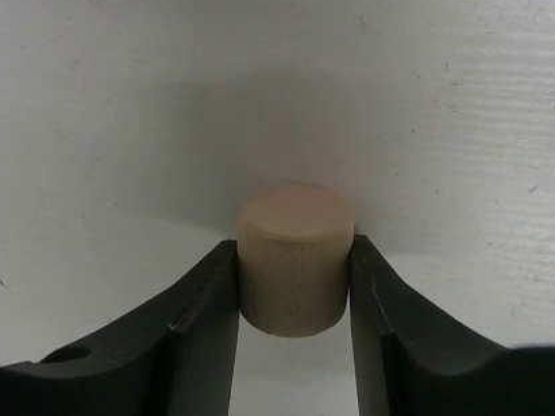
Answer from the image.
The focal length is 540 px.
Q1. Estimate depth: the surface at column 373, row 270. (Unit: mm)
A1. 112

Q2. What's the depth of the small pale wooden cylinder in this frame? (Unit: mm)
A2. 127

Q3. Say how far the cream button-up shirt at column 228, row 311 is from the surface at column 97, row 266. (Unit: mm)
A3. cream button-up shirt not visible

